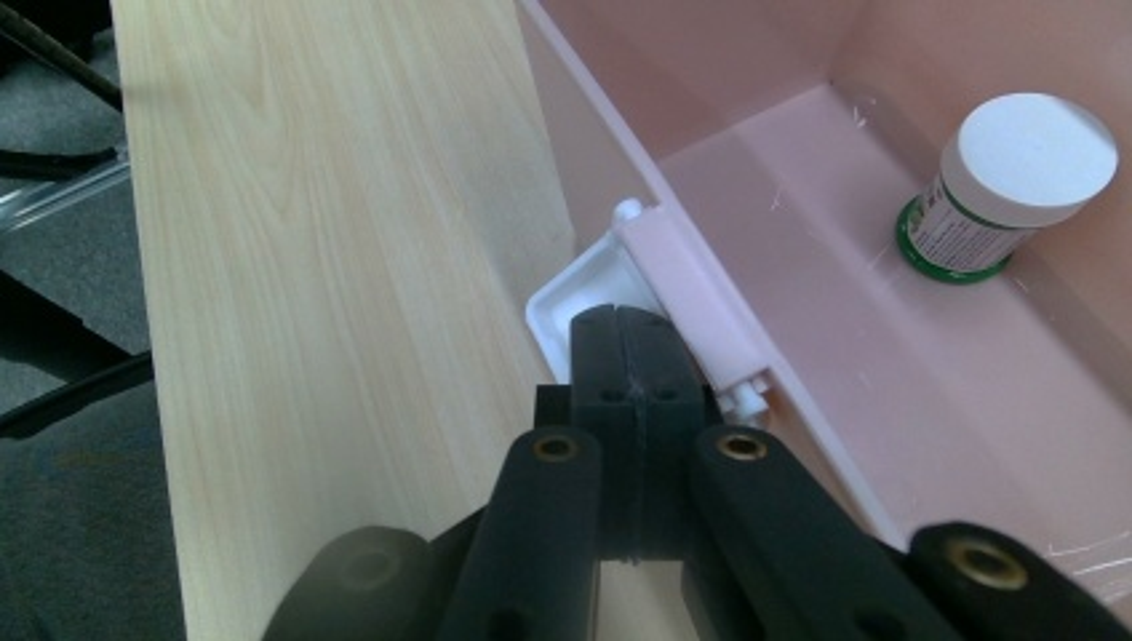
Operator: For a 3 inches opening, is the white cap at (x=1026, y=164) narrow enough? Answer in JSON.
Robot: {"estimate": true}
